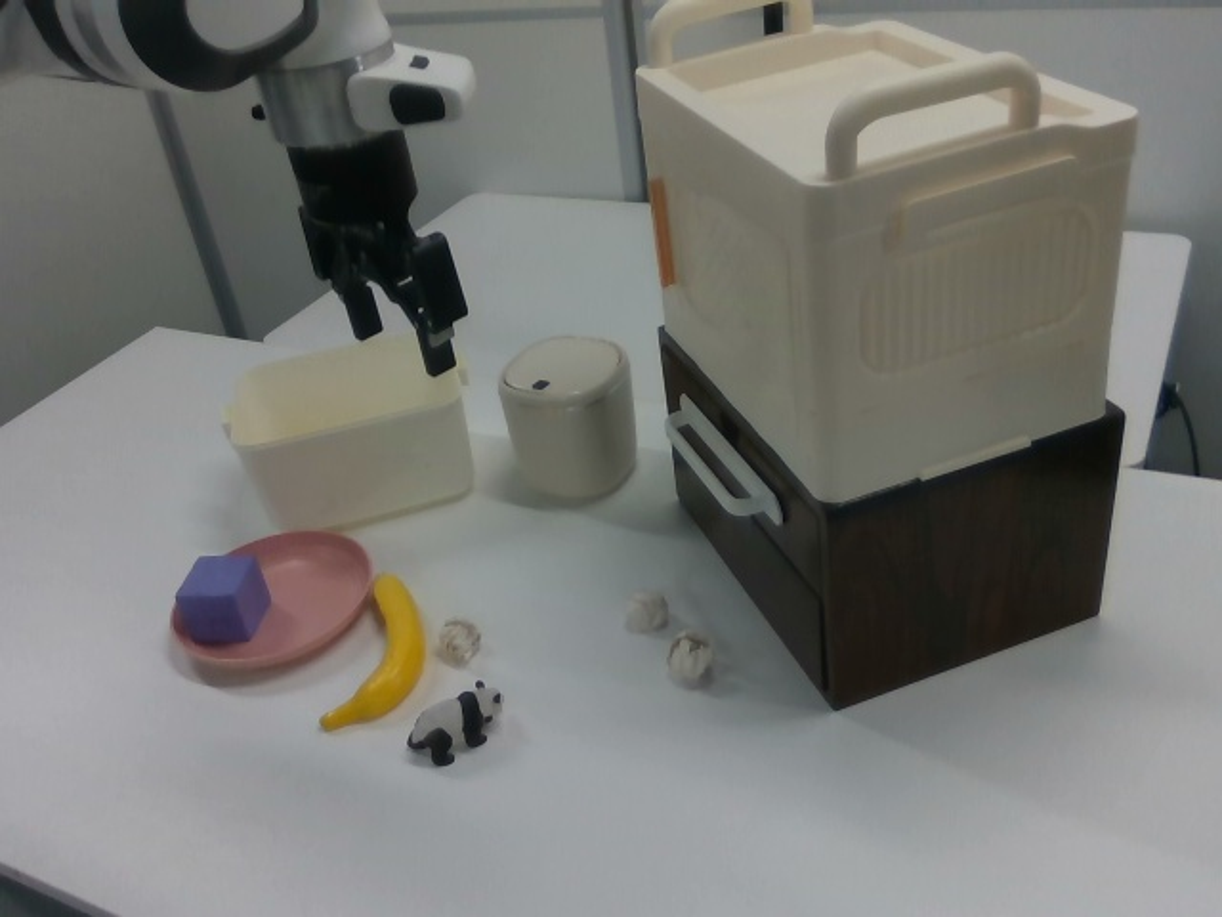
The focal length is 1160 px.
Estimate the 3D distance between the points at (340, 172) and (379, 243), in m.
0.055
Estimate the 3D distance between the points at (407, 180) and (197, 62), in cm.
17.0
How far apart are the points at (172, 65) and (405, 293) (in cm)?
21.2
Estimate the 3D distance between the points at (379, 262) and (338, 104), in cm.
11.1
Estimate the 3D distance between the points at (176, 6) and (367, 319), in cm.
30.2
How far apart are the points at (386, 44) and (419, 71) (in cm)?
2.9
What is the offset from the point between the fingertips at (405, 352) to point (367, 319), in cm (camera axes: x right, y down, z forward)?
-3.2, -2.6, 2.1
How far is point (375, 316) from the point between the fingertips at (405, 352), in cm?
4.7
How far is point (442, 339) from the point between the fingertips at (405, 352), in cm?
6.1
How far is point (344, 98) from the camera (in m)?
0.691
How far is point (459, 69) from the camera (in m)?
0.713
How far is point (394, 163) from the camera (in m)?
0.736
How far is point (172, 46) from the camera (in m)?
0.594
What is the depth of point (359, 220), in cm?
73.9
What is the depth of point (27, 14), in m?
0.635
